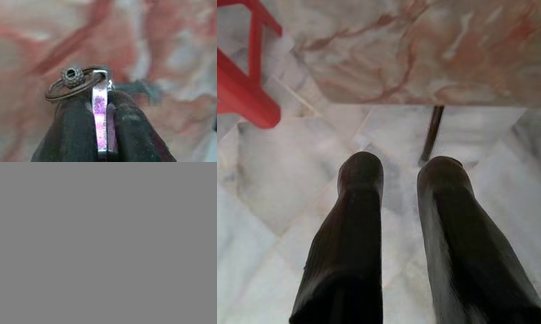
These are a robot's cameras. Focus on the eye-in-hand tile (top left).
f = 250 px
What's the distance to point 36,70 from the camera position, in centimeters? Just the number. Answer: 13.3
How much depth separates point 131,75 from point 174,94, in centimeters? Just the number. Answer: 5.8
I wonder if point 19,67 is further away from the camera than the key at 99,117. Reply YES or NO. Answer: YES
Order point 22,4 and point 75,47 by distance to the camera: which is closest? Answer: point 22,4
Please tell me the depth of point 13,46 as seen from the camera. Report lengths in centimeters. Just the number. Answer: 11.8
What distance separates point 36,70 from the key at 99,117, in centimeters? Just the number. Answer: 6.8
